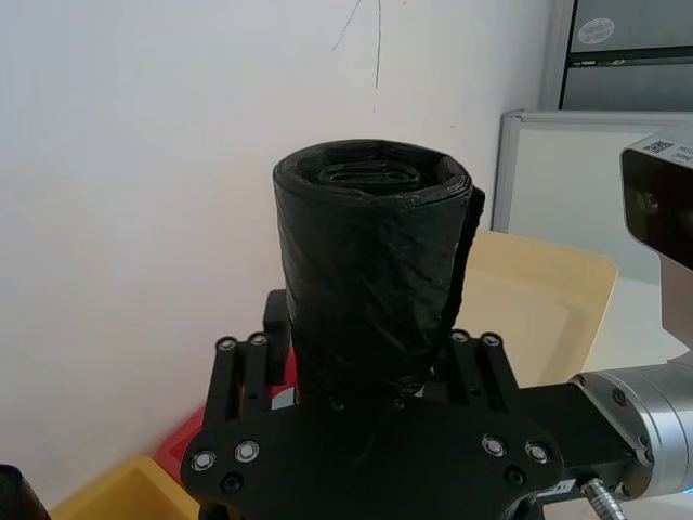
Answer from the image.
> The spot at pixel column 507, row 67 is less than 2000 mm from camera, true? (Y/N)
Y
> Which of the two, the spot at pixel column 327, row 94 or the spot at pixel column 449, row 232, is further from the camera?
The spot at pixel column 327, row 94, by depth.
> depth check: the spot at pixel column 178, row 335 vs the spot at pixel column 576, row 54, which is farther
I'd go with the spot at pixel column 576, row 54.
